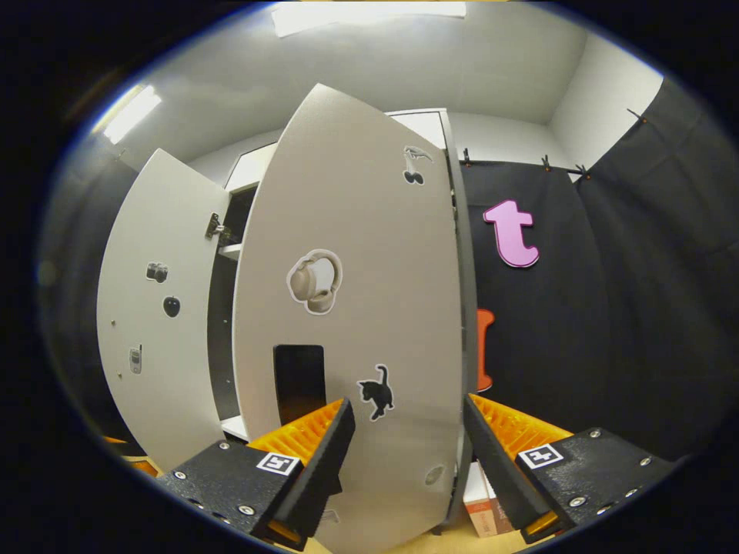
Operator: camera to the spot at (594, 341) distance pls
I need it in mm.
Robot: 537
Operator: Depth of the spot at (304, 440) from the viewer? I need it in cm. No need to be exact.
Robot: 9
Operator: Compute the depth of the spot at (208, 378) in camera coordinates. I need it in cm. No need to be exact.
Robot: 41
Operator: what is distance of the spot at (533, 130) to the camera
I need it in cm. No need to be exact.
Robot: 136
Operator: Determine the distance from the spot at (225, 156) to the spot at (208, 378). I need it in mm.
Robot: 2704
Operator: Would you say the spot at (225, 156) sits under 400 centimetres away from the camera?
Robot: yes
